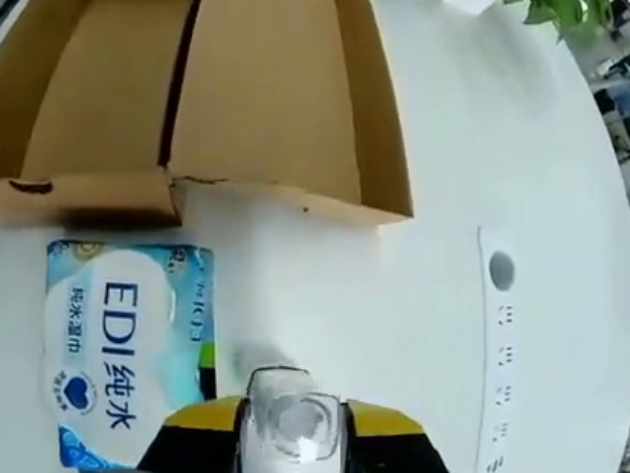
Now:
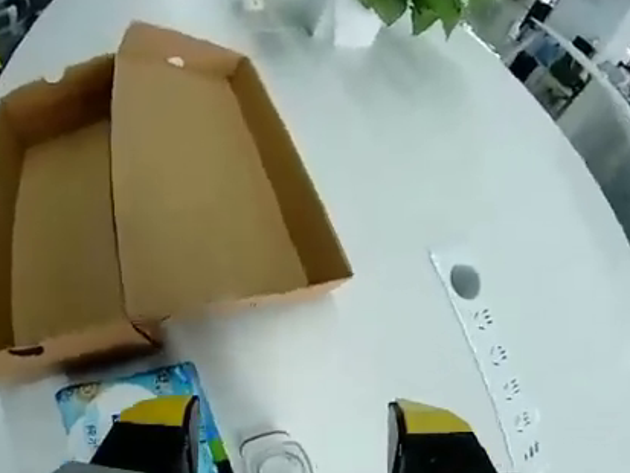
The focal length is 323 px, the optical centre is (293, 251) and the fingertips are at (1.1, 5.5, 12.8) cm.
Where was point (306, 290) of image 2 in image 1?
[368, 212]
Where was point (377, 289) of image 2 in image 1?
[423, 242]
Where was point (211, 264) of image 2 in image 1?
[275, 151]
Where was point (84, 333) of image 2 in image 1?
[107, 179]
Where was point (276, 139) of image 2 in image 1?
[371, 62]
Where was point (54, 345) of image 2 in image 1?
[66, 186]
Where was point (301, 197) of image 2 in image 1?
[381, 126]
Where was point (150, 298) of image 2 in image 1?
[199, 160]
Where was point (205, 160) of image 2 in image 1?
[294, 52]
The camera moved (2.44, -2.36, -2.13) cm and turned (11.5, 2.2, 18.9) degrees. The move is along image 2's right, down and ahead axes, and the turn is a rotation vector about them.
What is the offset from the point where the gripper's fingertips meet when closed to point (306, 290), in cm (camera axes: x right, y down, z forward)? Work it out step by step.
Match in image 1: (368, 212)
Lens distortion: small
Without the rotation = (368, 212) rotated by (-11.5, -2.2, -18.9) degrees = (349, 256)
Shift in x = 349 − 306 = 43 px
Pixels from centre = 349 − 293 = 56 px
Depth = (focal length × move right − pixels from centre × move ahead) / shift = (323 × 2.44 − 56 × (-2.13)) / 43 = (788.12 − (-119.28)) / 43 = 907.4 / 43 = 21.1 cm
Right of the camera = (x − centre x) × depth / focal length = (306 − 293) × 21.1 / 323 = 0.8 cm
Down from the camera = (y − centre y) × depth / focal length = (290 − 251) × 21.1 / 323 = 2.5 cm
From the fingertips = (right, down, depth) − fingertips = (0.8, 2.5, 21.1) − (1.1, 5.5, 12.8) = (-0.3, -3.0, 8.3) cm
Between the fingers? no
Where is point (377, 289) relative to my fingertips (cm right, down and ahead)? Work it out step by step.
Match in image 1: (423, 242)
Lens distortion: too large to triangulate
Depth by eye ≈ 28.7 cm
Right of the camera = (x − centre x) × depth / focal length = (377 − 293) × 28.7 / 323 = 7.5 cm
Down from the camera = (y − centre y) × depth / focal length = (289 − 251) × 28.7 / 323 = 3.4 cm
From the fingertips = (right, down, depth) − fingertips = (7.5, 3.4, 28.7) − (1.1, 5.5, 12.8) = (6.4, -2.1, 15.9) cm
Between the fingers? no
